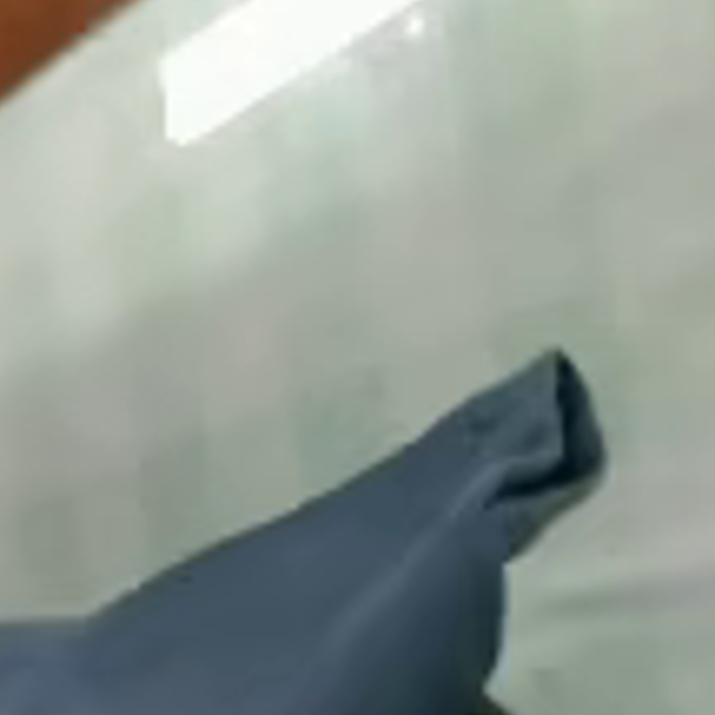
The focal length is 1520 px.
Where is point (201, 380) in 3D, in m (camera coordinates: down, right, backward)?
(0.007, -0.047, -0.465)

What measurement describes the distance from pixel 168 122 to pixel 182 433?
98mm

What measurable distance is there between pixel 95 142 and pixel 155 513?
0.128m

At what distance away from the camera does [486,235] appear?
0.379 meters

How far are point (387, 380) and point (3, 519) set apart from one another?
0.208 meters

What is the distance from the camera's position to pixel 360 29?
1.374 ft

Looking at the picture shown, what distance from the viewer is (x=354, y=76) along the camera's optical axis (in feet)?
1.376

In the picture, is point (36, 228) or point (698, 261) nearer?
point (698, 261)

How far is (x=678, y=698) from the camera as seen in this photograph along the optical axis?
0.328 meters

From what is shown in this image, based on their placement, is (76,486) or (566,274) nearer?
(566,274)

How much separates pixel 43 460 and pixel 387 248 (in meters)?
0.185

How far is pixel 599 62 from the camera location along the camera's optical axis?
35.6 cm

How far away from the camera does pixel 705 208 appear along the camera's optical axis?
0.331m

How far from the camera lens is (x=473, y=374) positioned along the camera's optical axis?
380 mm

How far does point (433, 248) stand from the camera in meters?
0.393

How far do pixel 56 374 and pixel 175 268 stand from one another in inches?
3.02

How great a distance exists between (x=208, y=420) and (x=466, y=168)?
12.5 centimetres

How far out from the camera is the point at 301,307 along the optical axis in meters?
0.431

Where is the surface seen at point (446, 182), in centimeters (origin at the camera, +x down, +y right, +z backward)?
(-4.5, 2.3, -39.1)

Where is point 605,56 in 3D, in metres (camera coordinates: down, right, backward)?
(-0.070, 0.058, -0.355)
